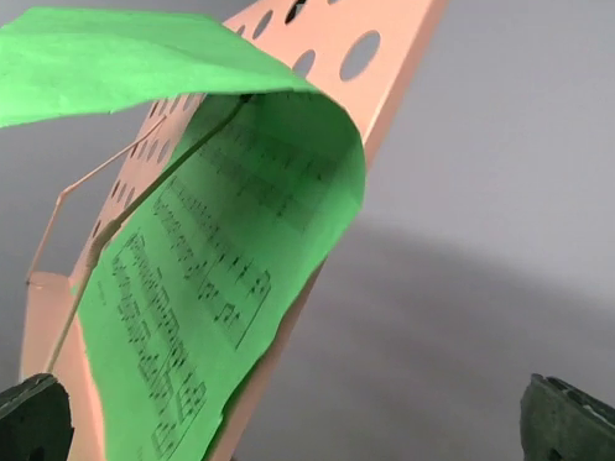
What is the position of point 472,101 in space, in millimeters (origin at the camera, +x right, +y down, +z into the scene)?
(239, -187, 709)

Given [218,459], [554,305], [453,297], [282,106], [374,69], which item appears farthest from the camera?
[453,297]

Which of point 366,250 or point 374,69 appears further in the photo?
point 366,250

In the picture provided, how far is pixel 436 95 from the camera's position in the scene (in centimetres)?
74.9

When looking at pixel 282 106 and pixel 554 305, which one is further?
pixel 554 305

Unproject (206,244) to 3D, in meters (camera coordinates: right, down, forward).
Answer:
(-0.042, 0.006, 0.200)

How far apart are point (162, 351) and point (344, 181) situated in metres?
0.10

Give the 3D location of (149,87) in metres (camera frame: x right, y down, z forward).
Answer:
(-0.036, -0.033, 0.108)

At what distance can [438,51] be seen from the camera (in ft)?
2.47

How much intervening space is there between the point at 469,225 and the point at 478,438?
0.29m

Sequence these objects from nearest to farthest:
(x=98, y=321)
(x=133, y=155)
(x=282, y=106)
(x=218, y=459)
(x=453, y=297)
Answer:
(x=218, y=459) < (x=282, y=106) < (x=98, y=321) < (x=133, y=155) < (x=453, y=297)

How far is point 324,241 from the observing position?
13.2 centimetres

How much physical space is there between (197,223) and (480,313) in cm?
55.4

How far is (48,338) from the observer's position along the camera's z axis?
0.31 m

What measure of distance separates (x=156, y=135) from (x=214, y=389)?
296 mm

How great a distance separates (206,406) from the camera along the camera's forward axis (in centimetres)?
14.4

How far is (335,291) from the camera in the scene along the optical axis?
85.1 centimetres

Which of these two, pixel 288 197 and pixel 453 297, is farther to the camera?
pixel 453 297

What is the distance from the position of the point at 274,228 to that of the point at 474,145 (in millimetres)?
608

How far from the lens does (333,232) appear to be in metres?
0.13

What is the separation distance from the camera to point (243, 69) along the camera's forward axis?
12.0cm

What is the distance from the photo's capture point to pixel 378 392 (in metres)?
0.78

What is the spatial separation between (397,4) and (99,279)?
238 mm
